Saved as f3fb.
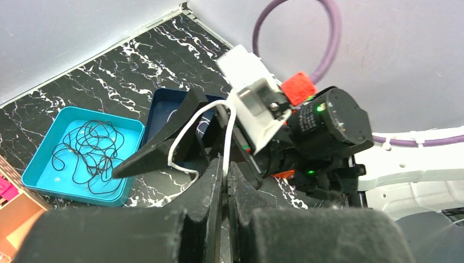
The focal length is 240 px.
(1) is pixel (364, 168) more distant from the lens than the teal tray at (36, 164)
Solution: Nope
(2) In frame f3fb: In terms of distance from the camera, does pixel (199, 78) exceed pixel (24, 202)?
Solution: Yep
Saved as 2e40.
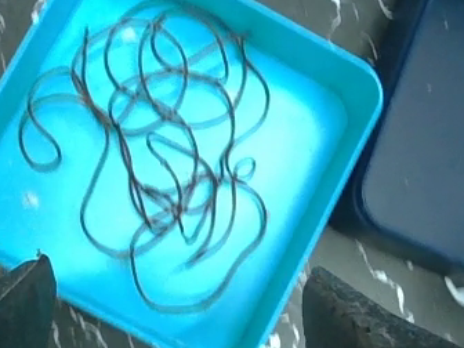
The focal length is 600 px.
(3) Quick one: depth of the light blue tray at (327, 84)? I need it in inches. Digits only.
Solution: 14.9
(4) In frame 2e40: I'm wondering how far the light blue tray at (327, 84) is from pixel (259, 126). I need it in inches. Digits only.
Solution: 2.0
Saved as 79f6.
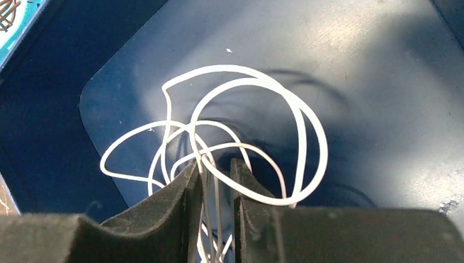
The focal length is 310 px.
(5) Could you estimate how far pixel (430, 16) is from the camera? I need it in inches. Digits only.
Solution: 4.2
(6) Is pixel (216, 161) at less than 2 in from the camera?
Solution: Nope
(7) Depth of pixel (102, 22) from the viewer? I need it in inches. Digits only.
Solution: 5.3
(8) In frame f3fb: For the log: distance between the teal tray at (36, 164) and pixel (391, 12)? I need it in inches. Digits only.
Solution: 31.0
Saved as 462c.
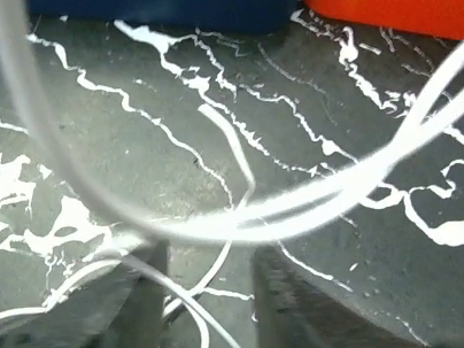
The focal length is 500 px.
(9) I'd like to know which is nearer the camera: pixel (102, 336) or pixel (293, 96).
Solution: pixel (102, 336)
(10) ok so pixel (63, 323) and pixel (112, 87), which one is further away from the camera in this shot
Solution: pixel (112, 87)
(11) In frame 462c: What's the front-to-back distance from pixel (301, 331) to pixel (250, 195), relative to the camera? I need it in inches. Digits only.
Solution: 5.6
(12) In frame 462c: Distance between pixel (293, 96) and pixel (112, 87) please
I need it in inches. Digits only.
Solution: 3.4
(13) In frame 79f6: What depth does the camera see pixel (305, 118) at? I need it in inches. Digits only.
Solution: 5.2
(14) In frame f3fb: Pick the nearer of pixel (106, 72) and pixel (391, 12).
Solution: pixel (391, 12)
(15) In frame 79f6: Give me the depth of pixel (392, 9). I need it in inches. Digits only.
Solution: 4.4
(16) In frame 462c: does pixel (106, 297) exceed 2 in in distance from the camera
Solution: Yep
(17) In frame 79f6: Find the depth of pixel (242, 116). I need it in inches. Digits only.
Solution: 5.7
